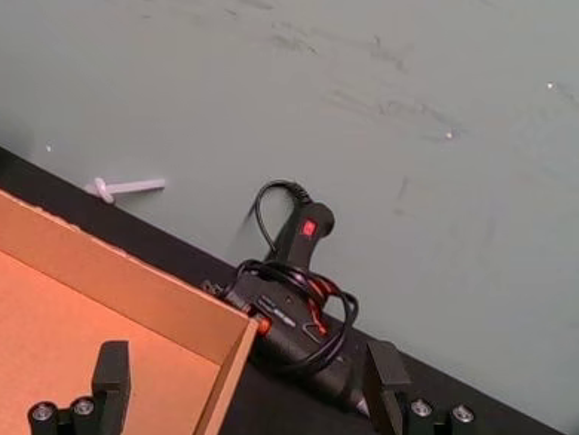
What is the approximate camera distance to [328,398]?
354mm

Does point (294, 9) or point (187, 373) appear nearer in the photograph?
point (187, 373)

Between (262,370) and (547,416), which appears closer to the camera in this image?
(262,370)

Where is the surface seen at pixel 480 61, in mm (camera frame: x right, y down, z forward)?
(114, -95, 361)

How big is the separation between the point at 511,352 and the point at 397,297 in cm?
8.7

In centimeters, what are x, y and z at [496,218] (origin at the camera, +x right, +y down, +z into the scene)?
(13.4, 0.0, 39.8)

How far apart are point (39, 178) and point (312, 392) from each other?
25.7 centimetres

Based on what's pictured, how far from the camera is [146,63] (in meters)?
0.402

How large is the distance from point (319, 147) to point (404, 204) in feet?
0.225

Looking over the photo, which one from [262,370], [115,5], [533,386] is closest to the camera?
[262,370]

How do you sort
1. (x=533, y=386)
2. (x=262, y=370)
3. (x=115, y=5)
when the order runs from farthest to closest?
(x=533, y=386), (x=115, y=5), (x=262, y=370)

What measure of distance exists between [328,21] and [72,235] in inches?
8.13

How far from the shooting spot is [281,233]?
1.399 ft

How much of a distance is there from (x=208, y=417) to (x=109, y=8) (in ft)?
0.919

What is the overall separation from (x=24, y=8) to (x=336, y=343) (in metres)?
0.320

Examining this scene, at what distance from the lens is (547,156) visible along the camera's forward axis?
1.234 feet

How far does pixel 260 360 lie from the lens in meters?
0.360

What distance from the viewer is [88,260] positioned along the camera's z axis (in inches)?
13.33

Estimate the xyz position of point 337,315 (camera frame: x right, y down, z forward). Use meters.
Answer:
(0.034, 0.071, 0.438)

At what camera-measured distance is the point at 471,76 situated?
365mm

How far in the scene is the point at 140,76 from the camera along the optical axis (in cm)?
40.6

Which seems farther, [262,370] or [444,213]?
[444,213]

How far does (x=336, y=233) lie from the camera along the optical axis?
425 mm
